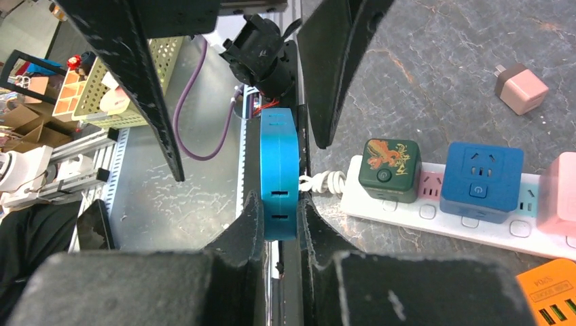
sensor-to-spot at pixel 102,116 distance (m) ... 0.63
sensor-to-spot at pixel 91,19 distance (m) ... 0.09
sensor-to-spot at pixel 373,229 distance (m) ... 0.38
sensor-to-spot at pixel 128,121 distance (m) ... 0.67
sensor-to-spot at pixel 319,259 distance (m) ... 0.07
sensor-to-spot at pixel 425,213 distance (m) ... 0.33
